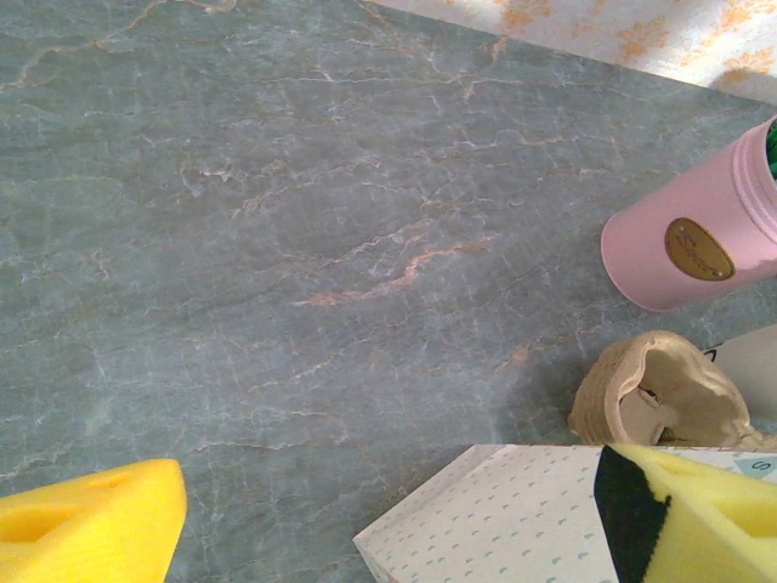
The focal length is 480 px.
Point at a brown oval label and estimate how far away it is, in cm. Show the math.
Position in the image: (695, 252)
Opposite edges: (668, 225), (723, 280)
Apparent span = √((723 - 668)² + (280 - 225)²) = 78 px
Real span ≈ 5.6 cm
Distance from the camera = focal length × real span / apparent span = 480 × 5.6 / 78 = 34.5 cm
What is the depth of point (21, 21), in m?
0.365
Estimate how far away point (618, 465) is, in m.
0.083
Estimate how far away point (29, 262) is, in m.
0.314
